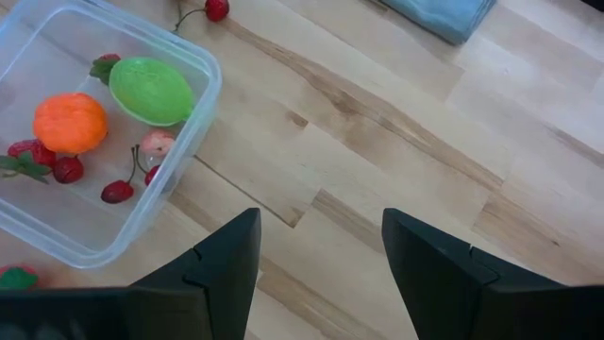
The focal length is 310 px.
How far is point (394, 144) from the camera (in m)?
0.28
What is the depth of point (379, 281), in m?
0.26
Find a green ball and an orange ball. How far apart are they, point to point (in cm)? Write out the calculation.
Green ball: at (151, 90), depth ≈ 23.6 cm
Orange ball: at (69, 123), depth ≈ 24.0 cm
Difference in the image plane ≈ 7.1 cm
Depth difference = 24.0 - 23.6 = 0.4 cm
Straight-line distance = sqrt(difference in the image plane^2 + depth difference^2) = sqrt(7.1^2 + 0.4^2) = 7.1 cm
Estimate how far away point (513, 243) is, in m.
0.27
